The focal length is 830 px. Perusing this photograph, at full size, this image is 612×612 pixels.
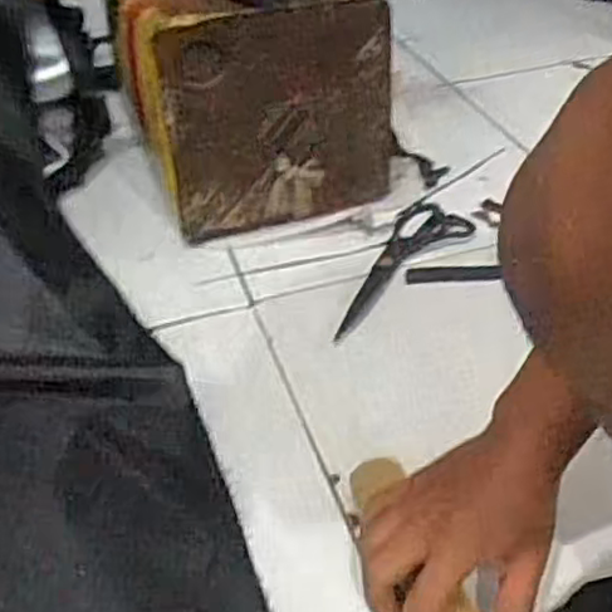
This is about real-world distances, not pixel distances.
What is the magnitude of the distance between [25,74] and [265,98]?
11.03 inches

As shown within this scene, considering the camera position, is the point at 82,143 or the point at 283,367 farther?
the point at 82,143

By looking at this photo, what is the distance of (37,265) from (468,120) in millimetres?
566

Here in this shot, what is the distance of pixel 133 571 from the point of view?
564 millimetres

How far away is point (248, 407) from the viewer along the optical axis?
67.8 cm

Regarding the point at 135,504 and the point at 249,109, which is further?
the point at 249,109

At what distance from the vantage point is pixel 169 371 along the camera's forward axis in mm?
708

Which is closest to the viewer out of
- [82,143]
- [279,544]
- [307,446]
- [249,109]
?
[279,544]

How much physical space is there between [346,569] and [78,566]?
0.566ft

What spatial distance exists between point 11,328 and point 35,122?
30.0 centimetres

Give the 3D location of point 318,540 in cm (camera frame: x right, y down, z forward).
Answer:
(1.0, 16.0, 58.4)

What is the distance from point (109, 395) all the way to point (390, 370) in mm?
229

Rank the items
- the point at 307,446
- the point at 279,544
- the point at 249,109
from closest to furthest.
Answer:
the point at 279,544, the point at 307,446, the point at 249,109

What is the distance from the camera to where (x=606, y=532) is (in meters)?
0.560

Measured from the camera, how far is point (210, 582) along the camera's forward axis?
55.6cm

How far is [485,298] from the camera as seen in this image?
77.9 cm

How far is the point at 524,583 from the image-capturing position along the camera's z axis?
48.6cm

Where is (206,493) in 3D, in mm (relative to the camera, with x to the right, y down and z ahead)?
(-69, 132, 609)

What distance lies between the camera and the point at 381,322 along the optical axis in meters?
0.758

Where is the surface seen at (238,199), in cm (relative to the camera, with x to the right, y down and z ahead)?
(-6.8, -10.9, 84.7)

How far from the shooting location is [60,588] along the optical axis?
0.555 meters

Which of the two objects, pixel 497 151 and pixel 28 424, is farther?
pixel 497 151

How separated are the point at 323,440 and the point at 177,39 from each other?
375mm
